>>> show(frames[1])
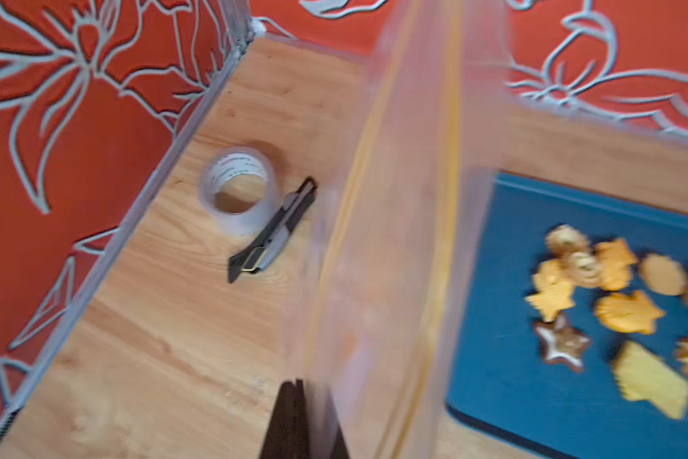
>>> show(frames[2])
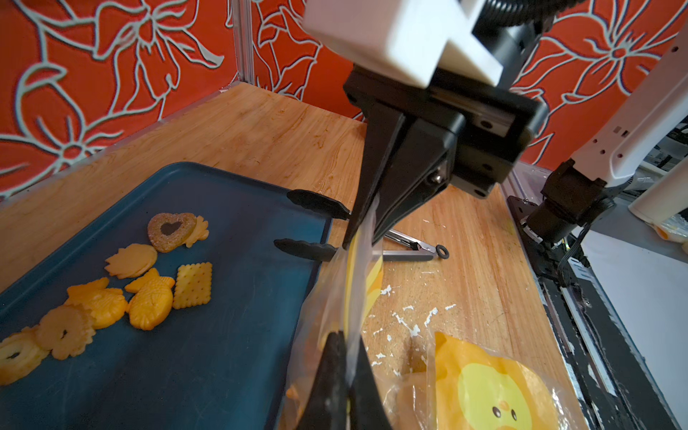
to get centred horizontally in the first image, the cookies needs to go left.
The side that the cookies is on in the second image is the left.
